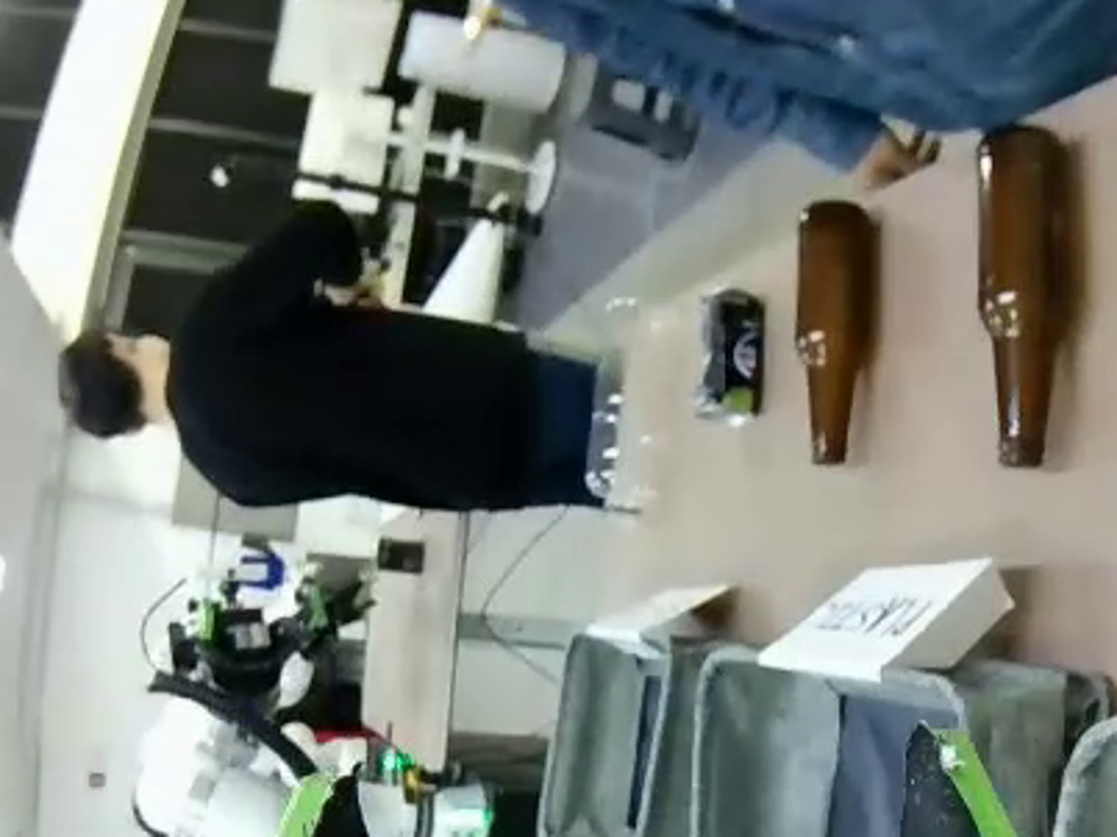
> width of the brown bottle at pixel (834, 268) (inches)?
2.0
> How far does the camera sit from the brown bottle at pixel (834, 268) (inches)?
27.3
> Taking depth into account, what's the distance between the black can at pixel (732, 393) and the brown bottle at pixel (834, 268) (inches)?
7.1
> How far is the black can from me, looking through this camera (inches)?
33.5
